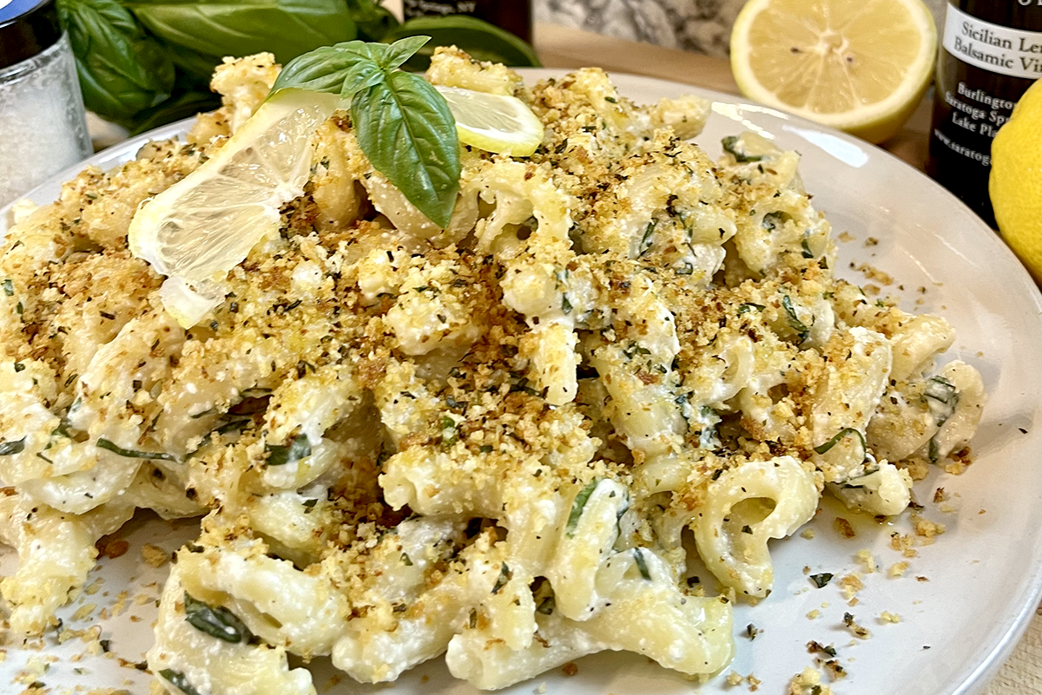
Query: Checking: how far is the fresh basil leaf at x=464, y=40 from my camera right now in centimeters? Reply in plain English.
Result: I'd estimate 53.3 cm.
